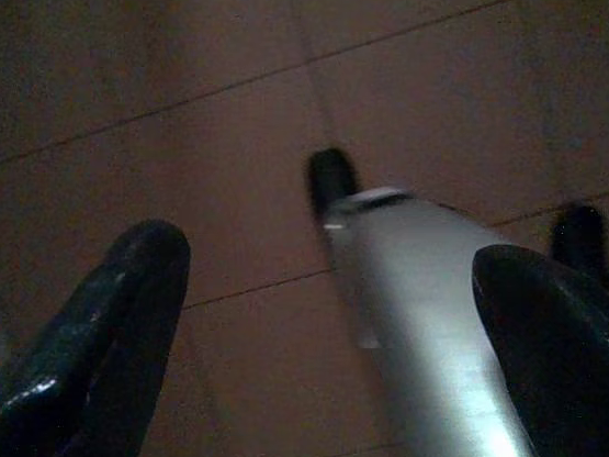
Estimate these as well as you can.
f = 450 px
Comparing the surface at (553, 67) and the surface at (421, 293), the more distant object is the surface at (553, 67).
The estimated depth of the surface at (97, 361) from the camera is 61 mm.
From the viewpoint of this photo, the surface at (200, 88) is 632 mm away.
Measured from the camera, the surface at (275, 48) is 603 mm away.
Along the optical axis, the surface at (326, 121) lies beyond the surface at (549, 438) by 540 mm.
